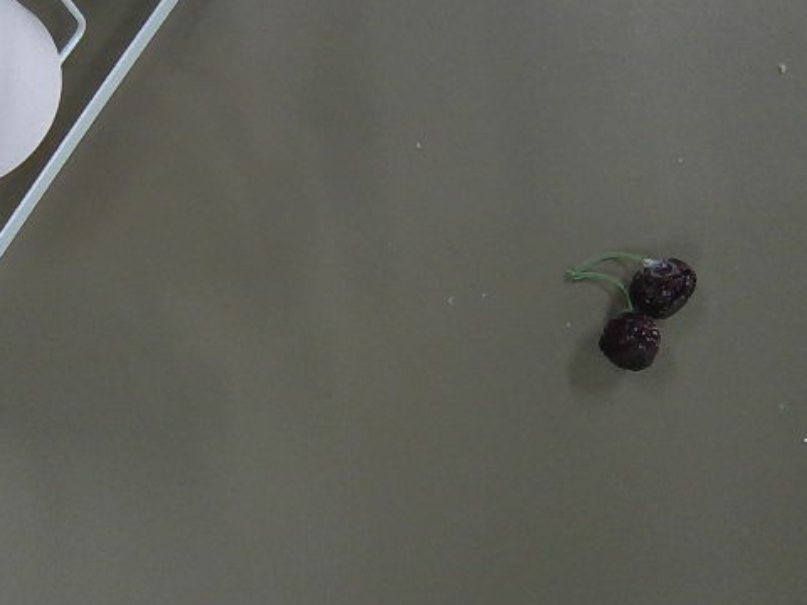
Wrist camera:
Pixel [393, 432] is 0.0cm above the table.
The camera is 35.7cm above the table.
